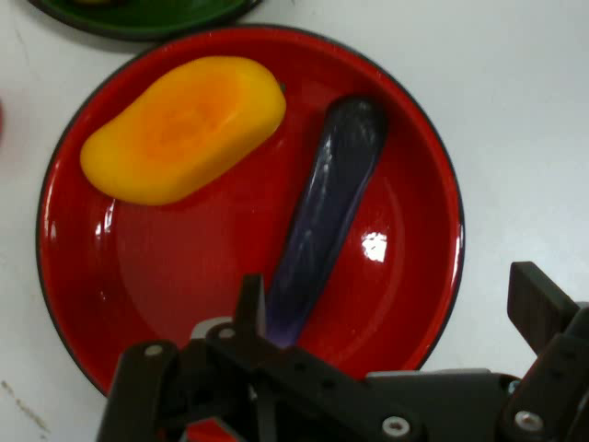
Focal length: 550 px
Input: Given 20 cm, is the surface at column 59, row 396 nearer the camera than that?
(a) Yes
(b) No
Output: (b) No
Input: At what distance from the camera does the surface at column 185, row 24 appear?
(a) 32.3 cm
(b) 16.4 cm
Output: (a) 32.3 cm
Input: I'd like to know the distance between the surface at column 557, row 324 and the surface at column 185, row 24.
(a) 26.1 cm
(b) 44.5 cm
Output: (a) 26.1 cm
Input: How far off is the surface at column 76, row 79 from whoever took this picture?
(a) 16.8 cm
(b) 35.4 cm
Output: (b) 35.4 cm
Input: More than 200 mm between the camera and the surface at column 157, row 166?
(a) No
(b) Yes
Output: (b) Yes
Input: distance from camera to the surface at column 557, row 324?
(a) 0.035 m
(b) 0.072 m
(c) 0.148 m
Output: (c) 0.148 m
